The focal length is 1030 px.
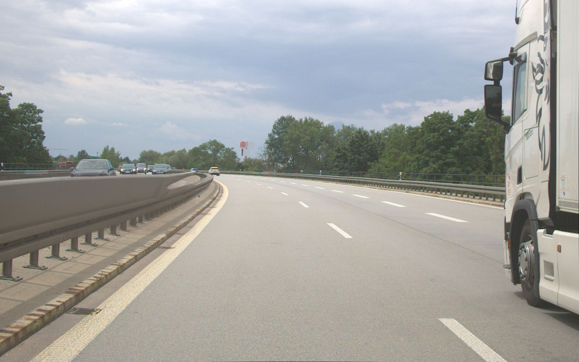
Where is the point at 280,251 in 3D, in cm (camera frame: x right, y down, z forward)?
(-12, 132, 1848)

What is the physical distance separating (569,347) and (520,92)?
3051 millimetres

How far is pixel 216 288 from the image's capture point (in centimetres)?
1285

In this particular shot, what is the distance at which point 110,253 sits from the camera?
53.0ft

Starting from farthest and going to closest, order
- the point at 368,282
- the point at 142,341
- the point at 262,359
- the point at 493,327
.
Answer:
the point at 368,282
the point at 493,327
the point at 142,341
the point at 262,359

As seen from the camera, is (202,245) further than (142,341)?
Yes

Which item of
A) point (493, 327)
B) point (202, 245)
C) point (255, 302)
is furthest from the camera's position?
point (202, 245)

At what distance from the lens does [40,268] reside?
12942 millimetres

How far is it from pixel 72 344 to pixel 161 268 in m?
6.51

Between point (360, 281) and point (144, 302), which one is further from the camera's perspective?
point (360, 281)

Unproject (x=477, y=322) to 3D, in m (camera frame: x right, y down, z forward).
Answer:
(1.85, 1.41, 10.10)

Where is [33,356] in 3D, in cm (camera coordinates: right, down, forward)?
(-203, 142, 826)

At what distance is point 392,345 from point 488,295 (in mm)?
3725

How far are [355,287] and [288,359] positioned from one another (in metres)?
4.96

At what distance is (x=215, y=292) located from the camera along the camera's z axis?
12438 millimetres

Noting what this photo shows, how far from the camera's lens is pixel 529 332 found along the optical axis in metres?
9.53

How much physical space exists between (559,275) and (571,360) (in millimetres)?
2300

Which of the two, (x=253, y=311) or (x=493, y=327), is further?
(x=253, y=311)

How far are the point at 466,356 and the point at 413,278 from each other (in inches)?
223

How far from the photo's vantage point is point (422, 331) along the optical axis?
9.57 meters

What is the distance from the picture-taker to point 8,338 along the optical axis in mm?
8537

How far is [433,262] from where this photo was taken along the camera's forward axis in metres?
16.5

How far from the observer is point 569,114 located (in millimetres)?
9860
